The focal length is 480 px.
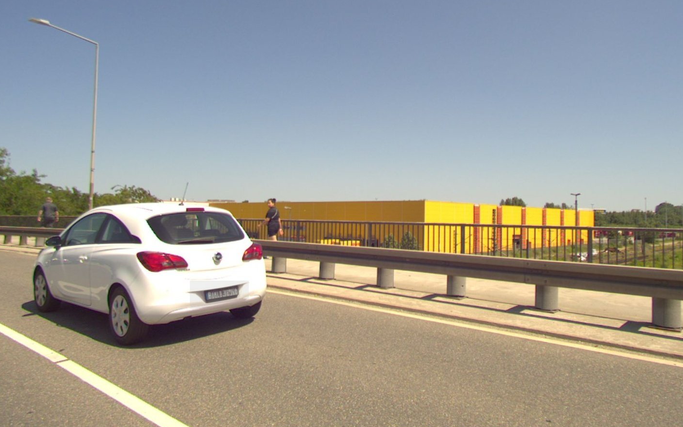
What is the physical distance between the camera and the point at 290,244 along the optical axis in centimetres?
536

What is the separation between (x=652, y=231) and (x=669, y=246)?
0.32 meters

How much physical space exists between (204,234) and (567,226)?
6.52 m

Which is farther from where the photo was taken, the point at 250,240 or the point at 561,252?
the point at 561,252

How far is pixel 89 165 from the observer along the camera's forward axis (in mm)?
21075

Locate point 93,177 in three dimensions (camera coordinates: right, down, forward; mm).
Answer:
(-10753, -1567, 21405)

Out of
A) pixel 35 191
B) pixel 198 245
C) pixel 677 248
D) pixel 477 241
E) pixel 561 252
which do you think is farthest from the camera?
pixel 35 191

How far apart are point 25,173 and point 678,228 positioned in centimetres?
5437

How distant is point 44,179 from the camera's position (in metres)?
58.6

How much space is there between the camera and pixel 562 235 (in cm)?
861

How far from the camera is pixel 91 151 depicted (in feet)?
69.7

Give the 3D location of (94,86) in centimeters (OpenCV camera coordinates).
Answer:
(-1072, -538, 2121)

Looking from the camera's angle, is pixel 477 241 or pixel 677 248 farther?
pixel 477 241

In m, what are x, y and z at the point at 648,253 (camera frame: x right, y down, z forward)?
(4.94, 0.63, 7.59)

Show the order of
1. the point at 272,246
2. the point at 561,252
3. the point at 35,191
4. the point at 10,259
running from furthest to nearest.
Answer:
1. the point at 35,191
2. the point at 10,259
3. the point at 561,252
4. the point at 272,246

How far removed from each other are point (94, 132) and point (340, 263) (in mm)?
17551

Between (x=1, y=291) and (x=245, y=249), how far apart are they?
644 cm

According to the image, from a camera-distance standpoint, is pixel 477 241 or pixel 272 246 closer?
pixel 272 246

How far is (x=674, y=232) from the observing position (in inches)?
294

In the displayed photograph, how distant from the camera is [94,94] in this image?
21.3 meters

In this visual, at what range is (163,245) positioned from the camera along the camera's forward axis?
4.86 m

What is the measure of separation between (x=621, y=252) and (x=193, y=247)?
692 centimetres

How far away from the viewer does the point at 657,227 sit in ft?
24.6
